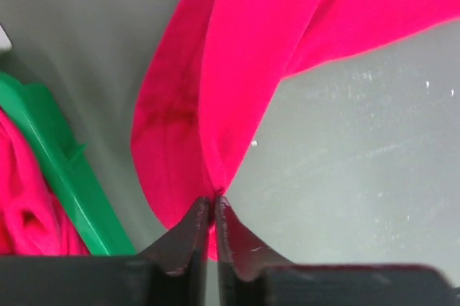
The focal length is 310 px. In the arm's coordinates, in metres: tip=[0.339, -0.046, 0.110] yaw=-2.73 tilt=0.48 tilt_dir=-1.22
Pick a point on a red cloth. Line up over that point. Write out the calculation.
Red cloth: at (247, 31)
Spot straight below the gripper: (208, 143)
Gap right in the picture ~ 0.022 m
Gap up in the picture ~ 0.077 m
Picture right, in the arm's axes = (cos(yaw), sin(yaw)) = (cos(-2.73), sin(-2.73)) = (-0.916, -0.400)
Picture up, in the arm's axes = (-sin(yaw), cos(yaw)) = (0.400, -0.916)
Move = gap right * picture right + gap up * picture up = 0.022 * (-0.916, -0.400) + 0.077 * (0.400, -0.916) = (0.011, -0.079) m
Goal = tip + move = (0.339, -0.046) + (0.011, -0.079) = (0.350, -0.125) m
Length of the move = sqrt(0.011**2 + (-0.079)**2) = 0.080 m
Already lined up (within 0.02 m)? 0.080 >= 0.02, so no
